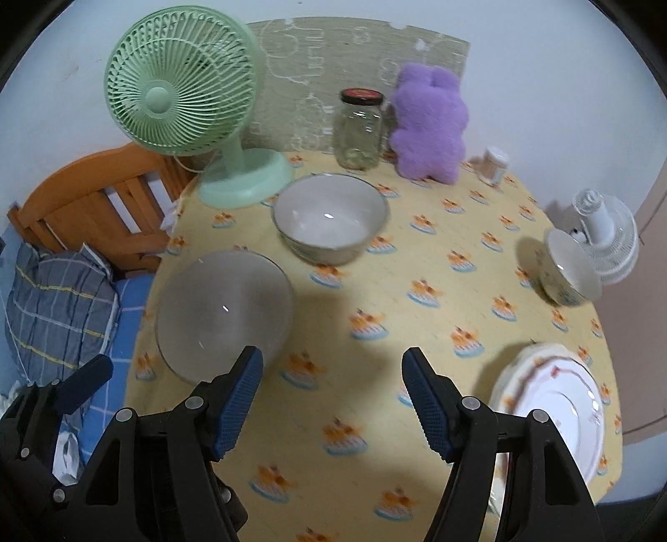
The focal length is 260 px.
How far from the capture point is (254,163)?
1.317 feet

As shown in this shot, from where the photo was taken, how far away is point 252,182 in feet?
1.225

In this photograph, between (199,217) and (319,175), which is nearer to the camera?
(319,175)

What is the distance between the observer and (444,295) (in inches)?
11.26

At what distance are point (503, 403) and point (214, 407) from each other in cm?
23.0

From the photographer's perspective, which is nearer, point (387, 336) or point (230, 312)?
point (230, 312)

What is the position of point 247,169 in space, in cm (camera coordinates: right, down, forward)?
(-14.3, -19.7, 39.0)

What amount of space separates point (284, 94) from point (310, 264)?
0.334 meters

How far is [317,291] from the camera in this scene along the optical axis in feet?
0.946

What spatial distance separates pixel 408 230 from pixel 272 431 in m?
0.300

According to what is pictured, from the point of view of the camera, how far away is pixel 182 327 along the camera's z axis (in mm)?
206

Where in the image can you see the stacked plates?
(555, 409)

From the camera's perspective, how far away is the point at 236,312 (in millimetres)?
237

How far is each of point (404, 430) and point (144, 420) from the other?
0.215 m

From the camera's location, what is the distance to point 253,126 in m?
0.418

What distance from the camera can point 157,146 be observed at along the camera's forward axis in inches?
9.27

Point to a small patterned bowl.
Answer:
(571,271)

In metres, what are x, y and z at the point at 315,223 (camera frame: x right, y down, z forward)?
(-0.020, -0.076, 0.310)

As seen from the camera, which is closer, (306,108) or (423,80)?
(423,80)
